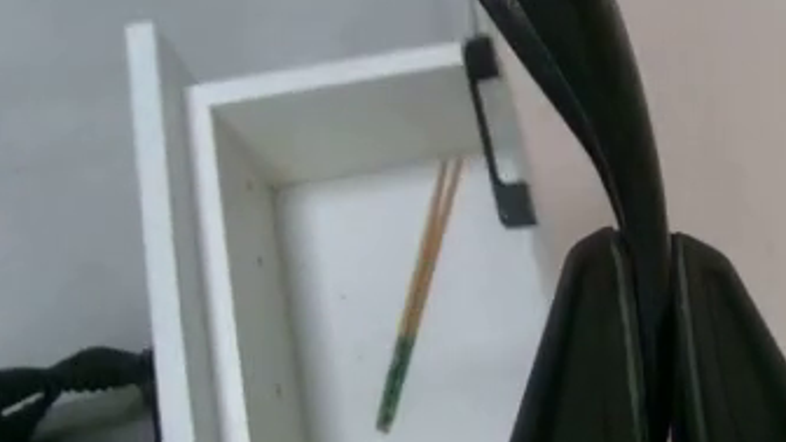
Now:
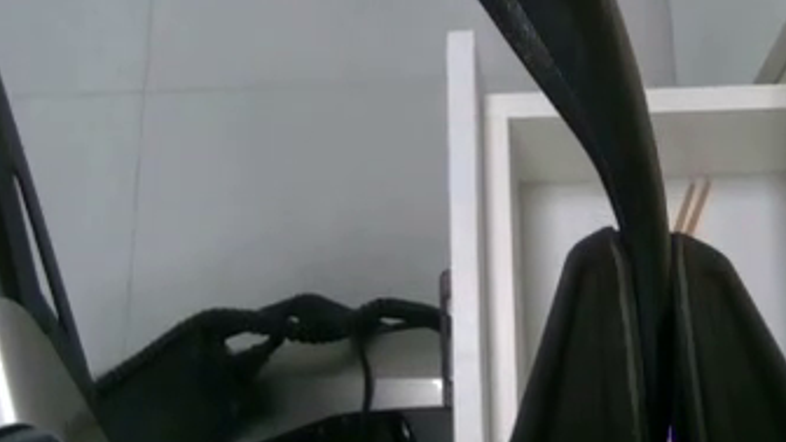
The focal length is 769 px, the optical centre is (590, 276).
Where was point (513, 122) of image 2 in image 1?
[217, 110]
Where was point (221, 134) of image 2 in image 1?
[11, 212]
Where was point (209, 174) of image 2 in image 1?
[1, 253]
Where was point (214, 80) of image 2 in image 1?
out of view
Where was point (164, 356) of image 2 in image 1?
out of view
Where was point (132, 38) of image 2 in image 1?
out of view
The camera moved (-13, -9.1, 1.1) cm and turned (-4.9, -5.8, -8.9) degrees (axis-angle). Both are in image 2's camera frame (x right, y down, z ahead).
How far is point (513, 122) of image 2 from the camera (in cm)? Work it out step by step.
Match in image 1: (217, 110)
Lens distortion: small
With the camera's turn undone = (217, 110) rotated by (4.9, 5.8, 8.9) degrees = (335, -1)
Disparity in x = 335 − 513 = -178 px
Pixels from centre = 335 − 590 = -255 px
Depth = (focal length × move right − pixels from centre × move ahead) / disparity = (769 × (-13) − (-255) × 1.1) / (-178) = (-9997 − (-280.5)) / (-178) = -9716.5 / (-178) = 54.6 cm
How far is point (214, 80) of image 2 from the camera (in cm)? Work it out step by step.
Match in image 1: out of view, so can't triangulate
Estimated depth ≈ 110.8 cm
